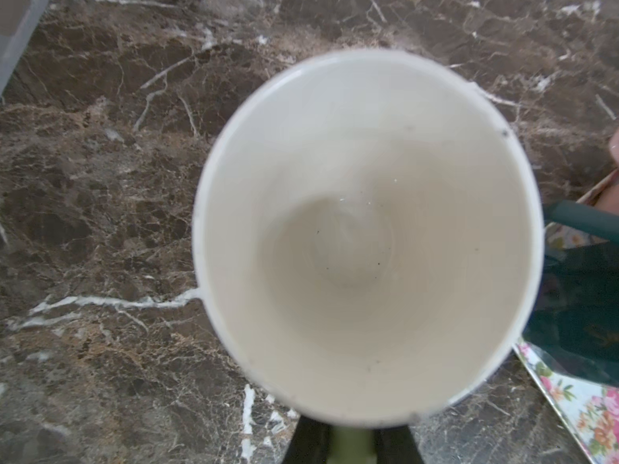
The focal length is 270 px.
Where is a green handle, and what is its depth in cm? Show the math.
Location: (351, 454)
Opposite edges: (329, 451), (375, 451)
Size in pixels = 375 - 329 = 46 px
True size ≈ 1.1 cm
Distance = focal length * true size / size in pixels = 270 * 1.1 / 46 = 6.5 cm
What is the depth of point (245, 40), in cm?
22.2
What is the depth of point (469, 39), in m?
0.240
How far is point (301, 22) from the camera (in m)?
0.230
